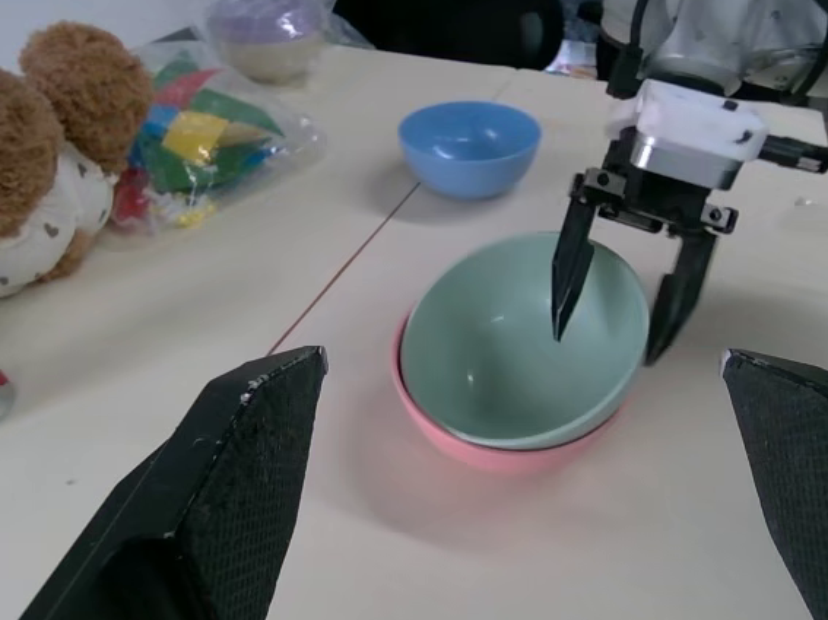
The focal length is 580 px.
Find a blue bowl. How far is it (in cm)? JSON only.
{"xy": [470, 145], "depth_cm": 52.8}
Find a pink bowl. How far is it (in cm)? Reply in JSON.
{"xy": [494, 461], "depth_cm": 27.1}
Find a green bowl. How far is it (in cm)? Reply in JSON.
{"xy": [520, 336], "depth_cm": 32.8}
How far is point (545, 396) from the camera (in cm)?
31.2
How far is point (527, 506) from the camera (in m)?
0.283
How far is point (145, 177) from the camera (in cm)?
44.1
